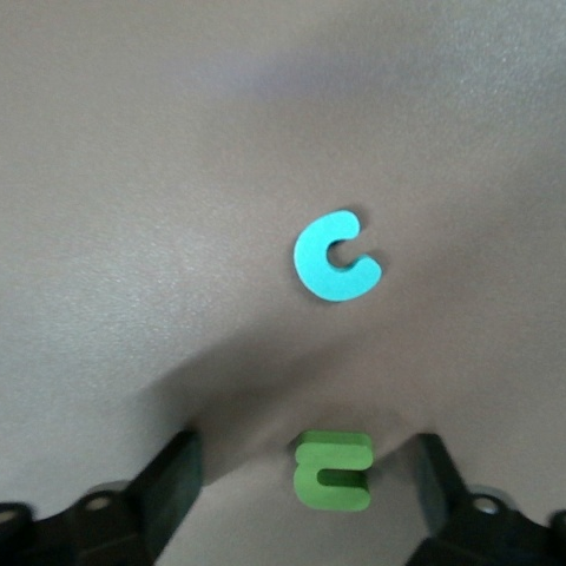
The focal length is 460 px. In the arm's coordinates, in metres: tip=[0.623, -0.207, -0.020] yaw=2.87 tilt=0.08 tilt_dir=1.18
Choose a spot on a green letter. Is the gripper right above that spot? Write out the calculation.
Green letter: pixel (334, 469)
Spot straight below the gripper: (308, 460)
Gap right in the picture ≈ 0.009 m
Gap up in the picture ≈ 0.005 m
Picture right, in the arm's axes = (cos(yaw), sin(yaw)) = (cos(2.87), sin(2.87)) = (-0.963, 0.268)
Picture up, in the arm's axes = (-sin(yaw), cos(yaw)) = (-0.268, -0.963)
Move = gap right × picture right + gap up × picture up = 0.009 × (-0.963, 0.268) + 0.005 × (-0.268, -0.963) = (-0.010, -0.002) m
Goal = tip + move = (0.623, -0.207) + (-0.010, -0.002) = (0.613, -0.209) m
Length of the move = √((-0.010)² + (-0.002)²) = 0.010 m
Lined up (within 0.02 m)? 0.010 < 0.02, so yes
